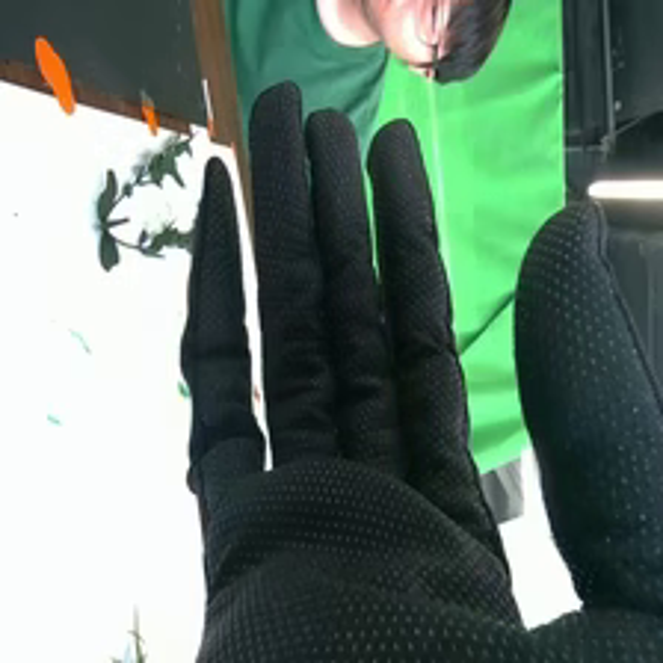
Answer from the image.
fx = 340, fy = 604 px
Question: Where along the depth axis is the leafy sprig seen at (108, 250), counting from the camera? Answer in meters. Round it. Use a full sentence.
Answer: In camera coordinates, the leafy sprig seen at (108, 250) has a depth of 0.19 m.

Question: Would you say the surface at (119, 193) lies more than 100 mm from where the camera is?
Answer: Yes

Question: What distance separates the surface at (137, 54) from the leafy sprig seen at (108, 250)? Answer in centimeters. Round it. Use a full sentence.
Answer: Between the surface at (137, 54) and the leafy sprig seen at (108, 250), the distance is 10 cm.

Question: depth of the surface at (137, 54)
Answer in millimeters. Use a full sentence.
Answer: The estimated depth of the surface at (137, 54) from the camera is 241 mm.

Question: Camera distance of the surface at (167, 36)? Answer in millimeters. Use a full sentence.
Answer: Measured from the camera, the surface at (167, 36) is 289 mm away.

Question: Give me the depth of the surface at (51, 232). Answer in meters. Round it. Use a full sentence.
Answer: Relative to the camera, the surface at (51, 232) sits at a depth of 0.16 m.

